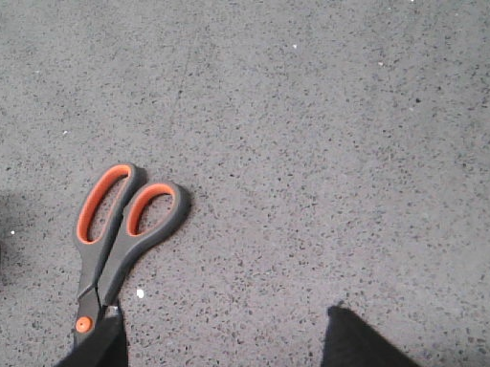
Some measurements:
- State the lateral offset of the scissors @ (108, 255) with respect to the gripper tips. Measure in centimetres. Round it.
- From here, 8 centimetres to the left.
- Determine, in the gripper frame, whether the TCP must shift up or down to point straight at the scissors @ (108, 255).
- Move the gripper down.
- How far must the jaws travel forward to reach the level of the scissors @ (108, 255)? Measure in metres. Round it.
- Around 0.19 metres forward.
